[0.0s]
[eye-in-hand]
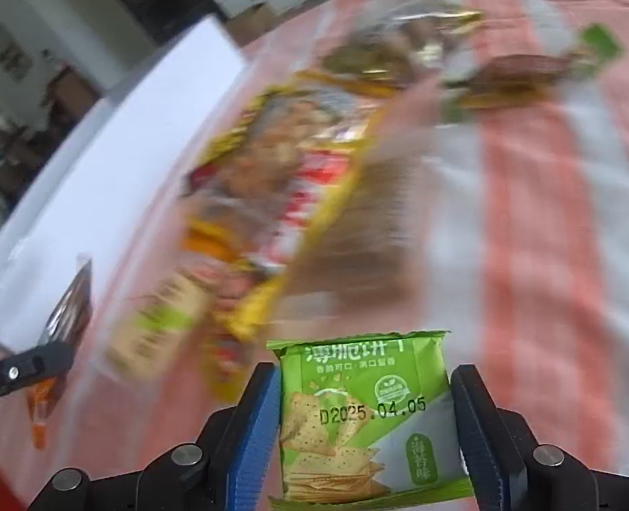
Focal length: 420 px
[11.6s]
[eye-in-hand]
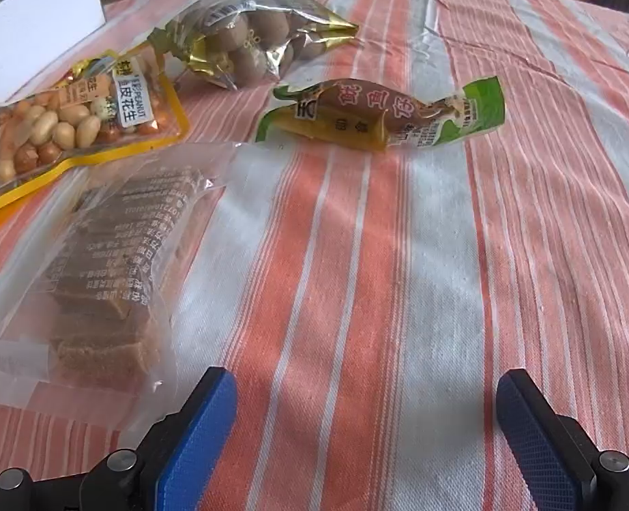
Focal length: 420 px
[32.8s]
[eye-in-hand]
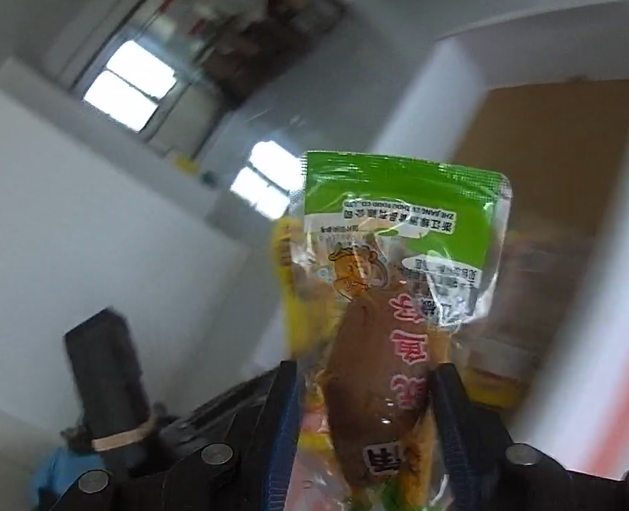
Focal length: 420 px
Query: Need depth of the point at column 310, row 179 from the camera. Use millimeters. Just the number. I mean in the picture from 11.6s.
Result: 172
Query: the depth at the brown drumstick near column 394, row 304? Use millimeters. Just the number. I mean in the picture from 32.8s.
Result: 122
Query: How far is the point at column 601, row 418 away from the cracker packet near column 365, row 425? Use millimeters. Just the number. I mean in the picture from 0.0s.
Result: 79
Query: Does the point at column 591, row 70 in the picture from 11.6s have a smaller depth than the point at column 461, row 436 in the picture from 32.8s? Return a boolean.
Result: False
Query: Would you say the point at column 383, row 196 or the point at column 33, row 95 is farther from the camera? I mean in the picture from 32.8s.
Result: point at column 33, row 95
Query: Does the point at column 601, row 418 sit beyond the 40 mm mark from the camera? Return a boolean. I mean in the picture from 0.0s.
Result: True
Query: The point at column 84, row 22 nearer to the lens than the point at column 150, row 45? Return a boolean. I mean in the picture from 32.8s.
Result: True
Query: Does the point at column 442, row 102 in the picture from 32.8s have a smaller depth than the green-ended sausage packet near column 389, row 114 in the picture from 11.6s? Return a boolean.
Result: False
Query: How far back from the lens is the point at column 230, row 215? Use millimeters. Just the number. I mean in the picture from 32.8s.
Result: 2914
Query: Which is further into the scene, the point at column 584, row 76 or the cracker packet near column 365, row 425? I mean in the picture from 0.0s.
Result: point at column 584, row 76
